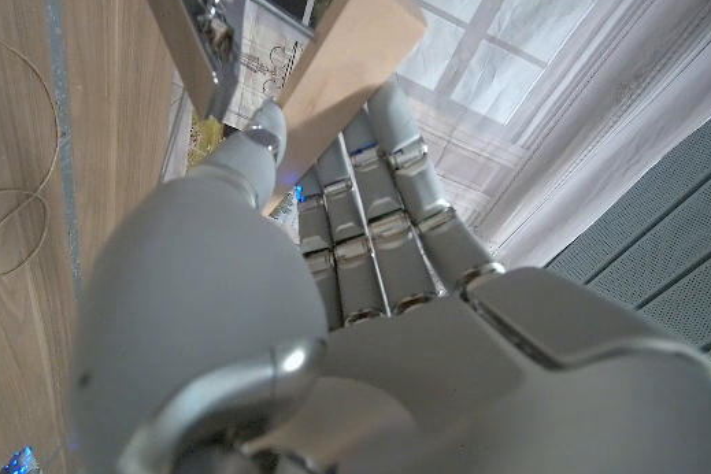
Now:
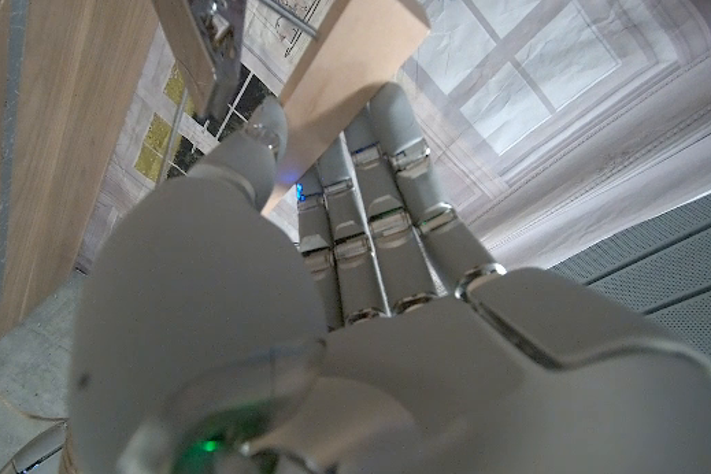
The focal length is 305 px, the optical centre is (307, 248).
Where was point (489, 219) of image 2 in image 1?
[519, 186]
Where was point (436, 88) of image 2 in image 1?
[421, 88]
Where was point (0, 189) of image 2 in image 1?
[76, 303]
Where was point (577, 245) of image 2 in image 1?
[623, 183]
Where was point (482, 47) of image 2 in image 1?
[453, 37]
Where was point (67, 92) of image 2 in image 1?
[111, 207]
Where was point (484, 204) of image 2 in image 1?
[507, 174]
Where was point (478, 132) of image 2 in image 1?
[476, 111]
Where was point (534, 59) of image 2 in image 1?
[507, 27]
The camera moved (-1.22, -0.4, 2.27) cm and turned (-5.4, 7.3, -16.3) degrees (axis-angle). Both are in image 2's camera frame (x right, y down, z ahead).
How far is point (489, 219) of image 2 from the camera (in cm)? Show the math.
Same point in image 1: (519, 186)
Lens distortion: small
Without the rotation = (519, 186) rotated by (5.4, -7.3, 16.3) degrees = (480, 215)
Disparity in x = 480 − 489 = -9 px, too small to triangulate
Depth ≈ 60.2 cm
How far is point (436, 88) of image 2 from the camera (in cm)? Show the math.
Same point in image 1: (421, 88)
Lens distortion: small, but non-square pixels can throw off triangulation
Depth ≈ 49.0 cm
